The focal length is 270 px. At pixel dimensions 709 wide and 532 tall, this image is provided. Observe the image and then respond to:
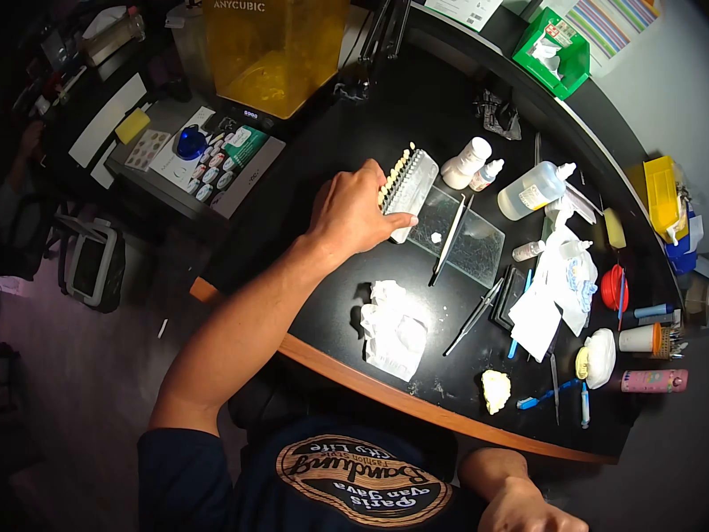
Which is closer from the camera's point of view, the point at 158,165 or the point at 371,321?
the point at 371,321

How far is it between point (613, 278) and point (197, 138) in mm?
984

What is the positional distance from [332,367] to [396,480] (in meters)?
0.174

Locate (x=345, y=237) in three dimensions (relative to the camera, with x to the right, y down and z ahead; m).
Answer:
(-0.009, -0.028, 0.269)

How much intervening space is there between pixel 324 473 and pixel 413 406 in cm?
13.9

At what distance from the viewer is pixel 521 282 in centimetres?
36.1

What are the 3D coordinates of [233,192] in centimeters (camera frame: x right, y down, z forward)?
(-24.8, -15.1, 50.6)

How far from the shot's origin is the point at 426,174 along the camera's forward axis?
1.213ft

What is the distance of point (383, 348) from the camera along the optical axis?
0.314 meters

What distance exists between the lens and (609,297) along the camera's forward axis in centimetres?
38.5

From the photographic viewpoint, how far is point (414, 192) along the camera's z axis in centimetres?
35.6

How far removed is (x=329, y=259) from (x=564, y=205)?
0.459 m

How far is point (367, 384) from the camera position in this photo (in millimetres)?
304

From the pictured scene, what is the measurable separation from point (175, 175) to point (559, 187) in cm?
72.8

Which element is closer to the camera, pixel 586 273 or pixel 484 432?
pixel 484 432

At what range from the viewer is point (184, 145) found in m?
0.469

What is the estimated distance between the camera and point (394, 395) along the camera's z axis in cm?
30.5

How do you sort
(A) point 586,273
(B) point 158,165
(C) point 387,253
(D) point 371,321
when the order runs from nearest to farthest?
(D) point 371,321
(C) point 387,253
(A) point 586,273
(B) point 158,165

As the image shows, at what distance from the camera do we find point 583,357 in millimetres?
356

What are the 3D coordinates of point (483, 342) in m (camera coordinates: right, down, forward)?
(0.184, 0.110, 0.348)

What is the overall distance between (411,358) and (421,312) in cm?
6.0

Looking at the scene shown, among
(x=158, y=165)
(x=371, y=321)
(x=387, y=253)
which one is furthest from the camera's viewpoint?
(x=158, y=165)
